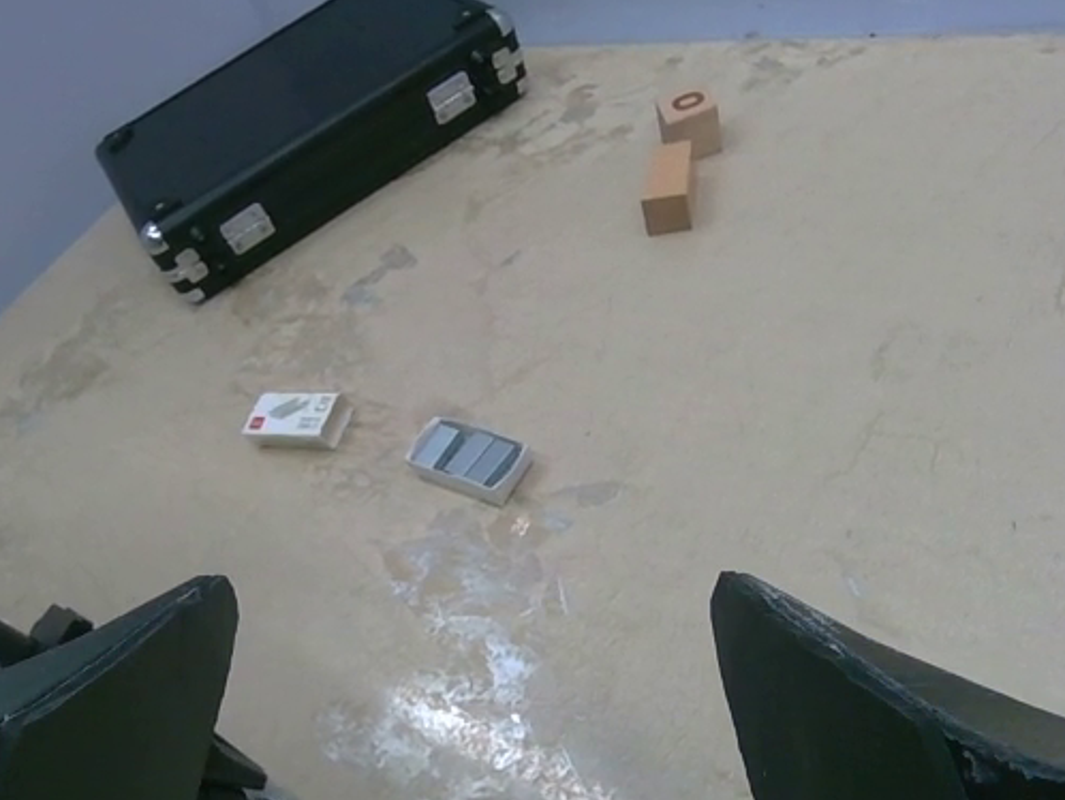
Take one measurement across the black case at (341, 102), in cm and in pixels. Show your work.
Real size ≈ 28.5 cm
Endpoints: (138, 228), (495, 9)
Size in the image = √((495 - 138)² + (228 - 9)²) = 419 px
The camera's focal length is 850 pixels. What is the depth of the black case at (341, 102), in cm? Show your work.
Distance from the camera = focal length × real size / size in the image = 850 × 28.5 / 419 = 57.8 cm
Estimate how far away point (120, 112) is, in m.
0.759
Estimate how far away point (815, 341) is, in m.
0.391
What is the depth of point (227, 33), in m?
0.824
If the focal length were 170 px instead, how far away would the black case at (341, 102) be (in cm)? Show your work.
Distance from the camera = focal length × real size / size in the image = 170 × 28.5 / 419 = 11.6 cm
